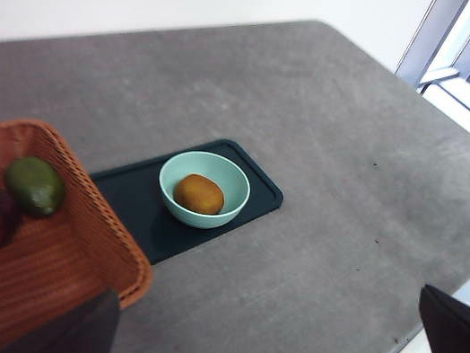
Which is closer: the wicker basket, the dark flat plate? wicker basket
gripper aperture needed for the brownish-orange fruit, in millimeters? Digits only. 69
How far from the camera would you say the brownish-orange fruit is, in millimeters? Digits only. 539
